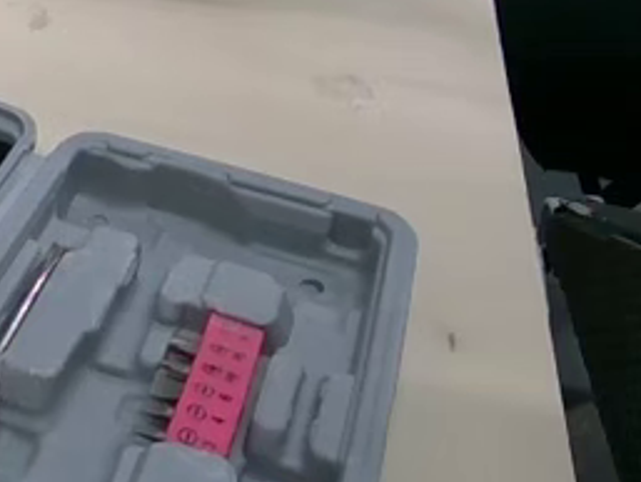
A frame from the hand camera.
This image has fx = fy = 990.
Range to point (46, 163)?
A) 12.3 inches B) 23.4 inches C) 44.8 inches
A
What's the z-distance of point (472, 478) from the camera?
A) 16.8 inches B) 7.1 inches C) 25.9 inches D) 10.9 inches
D
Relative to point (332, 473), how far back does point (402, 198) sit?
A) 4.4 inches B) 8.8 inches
A
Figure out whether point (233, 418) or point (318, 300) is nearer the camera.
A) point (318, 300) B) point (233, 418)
B
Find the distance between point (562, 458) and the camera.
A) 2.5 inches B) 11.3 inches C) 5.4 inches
B
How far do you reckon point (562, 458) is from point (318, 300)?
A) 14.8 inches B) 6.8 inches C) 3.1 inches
C
